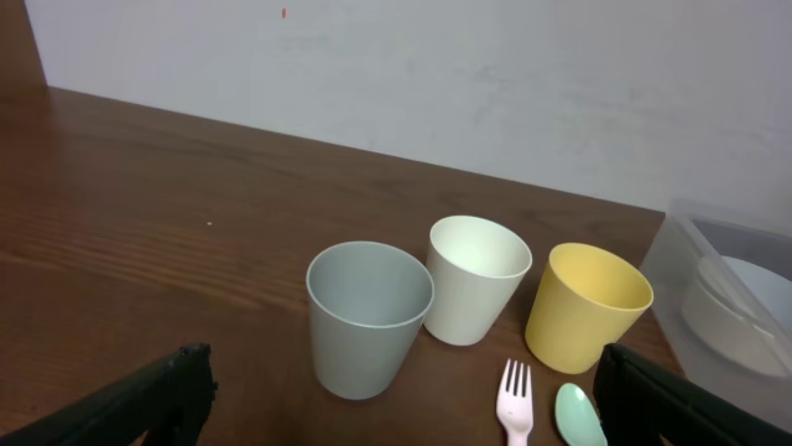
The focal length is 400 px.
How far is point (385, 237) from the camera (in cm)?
43.1
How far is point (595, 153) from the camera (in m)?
0.581
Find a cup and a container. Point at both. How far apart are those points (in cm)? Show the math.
Cup: pixel (366, 280), depth ≈ 28.6 cm
Container: pixel (715, 266), depth ≈ 32.1 cm
Gap across the image ≈ 27.9 cm
Depth gap = 32.1 - 28.6 = 3.5 cm
Total distance = √(gap across the image² + depth gap²) = √(27.9² + 3.5²) = 28.1 cm
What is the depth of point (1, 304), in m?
0.274
